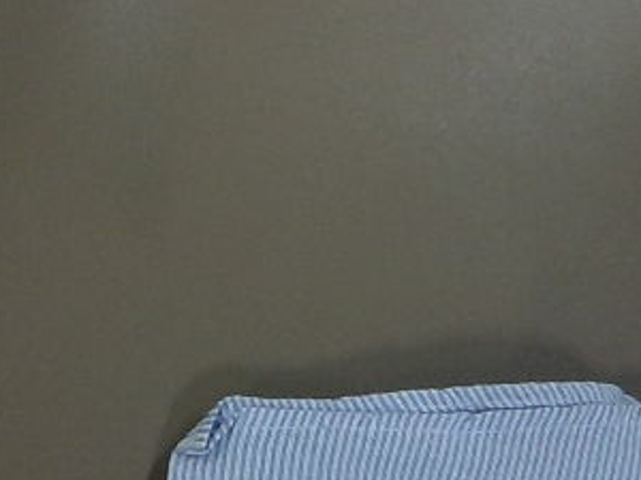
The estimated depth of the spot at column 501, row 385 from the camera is 31.2cm.
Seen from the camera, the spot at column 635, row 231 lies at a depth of 33.4cm.
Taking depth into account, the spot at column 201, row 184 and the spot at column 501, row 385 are 11.0cm apart.
